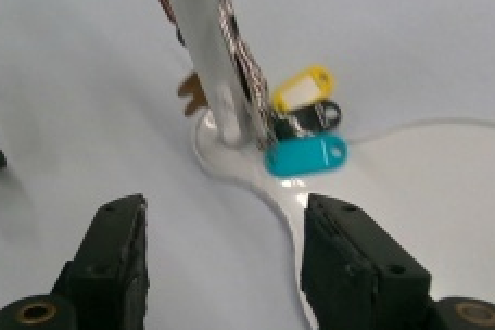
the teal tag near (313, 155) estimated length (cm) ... 5
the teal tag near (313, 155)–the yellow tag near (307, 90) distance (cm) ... 5
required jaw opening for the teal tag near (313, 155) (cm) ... 2
